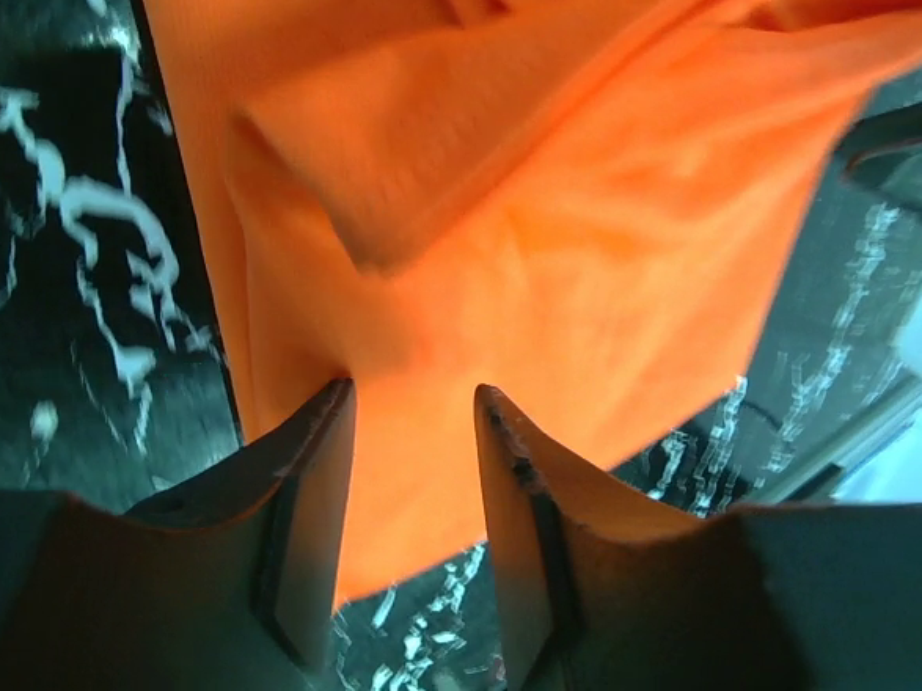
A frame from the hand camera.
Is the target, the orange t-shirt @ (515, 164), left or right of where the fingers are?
right
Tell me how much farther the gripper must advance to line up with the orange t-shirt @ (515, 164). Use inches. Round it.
~1 inch
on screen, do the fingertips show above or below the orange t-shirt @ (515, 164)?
below
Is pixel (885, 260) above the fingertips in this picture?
yes
